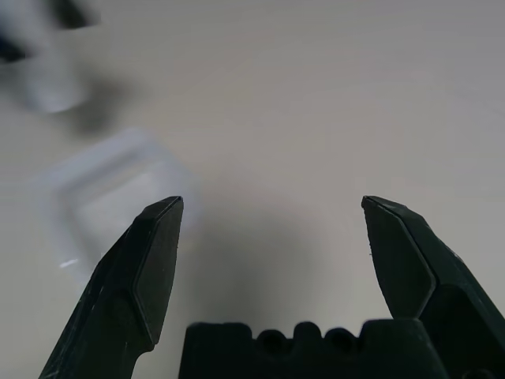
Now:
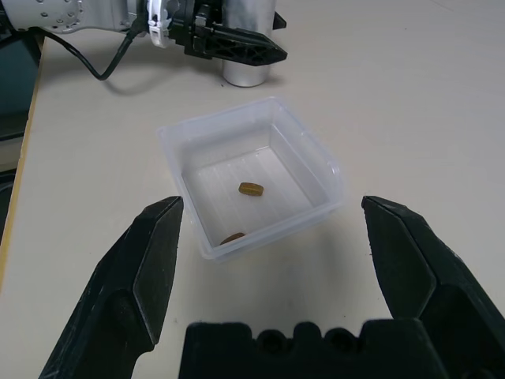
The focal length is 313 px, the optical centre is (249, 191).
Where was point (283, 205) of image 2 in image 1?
hidden
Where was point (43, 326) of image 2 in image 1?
out of view
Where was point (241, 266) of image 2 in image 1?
hidden
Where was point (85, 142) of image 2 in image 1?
out of view
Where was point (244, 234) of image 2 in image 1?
hidden
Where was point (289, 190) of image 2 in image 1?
hidden
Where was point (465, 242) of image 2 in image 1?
[316, 217]
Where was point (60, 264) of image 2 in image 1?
out of view
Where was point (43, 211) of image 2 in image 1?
out of view
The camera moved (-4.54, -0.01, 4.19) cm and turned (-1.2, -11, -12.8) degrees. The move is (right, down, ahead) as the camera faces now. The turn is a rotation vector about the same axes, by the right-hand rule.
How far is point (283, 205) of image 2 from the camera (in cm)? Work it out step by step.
Match in image 1: hidden, so can't triangulate
Depth ≈ 23.2 cm
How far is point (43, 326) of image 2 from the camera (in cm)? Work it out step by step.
Match in image 1: out of view, so can't triangulate
Depth ≈ 17.4 cm
